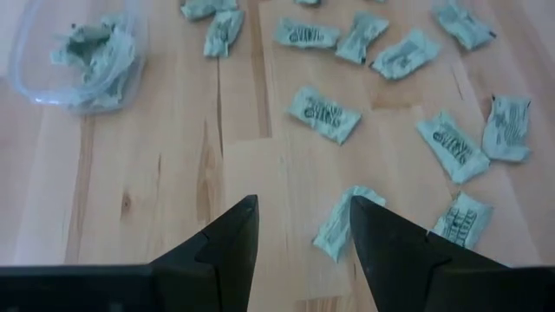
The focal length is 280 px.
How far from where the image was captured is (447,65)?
9.79 inches

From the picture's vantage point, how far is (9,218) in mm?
237

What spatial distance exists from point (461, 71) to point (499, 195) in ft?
0.364

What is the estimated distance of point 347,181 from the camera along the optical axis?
0.223 m

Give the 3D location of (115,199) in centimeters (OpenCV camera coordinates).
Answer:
(-13.8, 3.5, 23.4)

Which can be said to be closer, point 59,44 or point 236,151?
point 236,151

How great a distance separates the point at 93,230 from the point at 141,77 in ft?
0.482

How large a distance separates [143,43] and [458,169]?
314 millimetres

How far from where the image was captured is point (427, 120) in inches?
9.20

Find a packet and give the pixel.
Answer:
[346,223]

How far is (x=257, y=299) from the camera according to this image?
20.1 cm

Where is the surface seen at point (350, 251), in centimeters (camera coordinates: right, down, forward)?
(5.2, 6.8, 20.5)

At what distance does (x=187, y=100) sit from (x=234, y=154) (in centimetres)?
7.2

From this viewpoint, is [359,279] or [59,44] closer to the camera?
[359,279]

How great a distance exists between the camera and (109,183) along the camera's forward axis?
24.0cm

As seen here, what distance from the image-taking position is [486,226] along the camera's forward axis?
203mm

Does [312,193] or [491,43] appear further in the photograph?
[491,43]

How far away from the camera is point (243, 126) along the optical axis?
0.809 ft
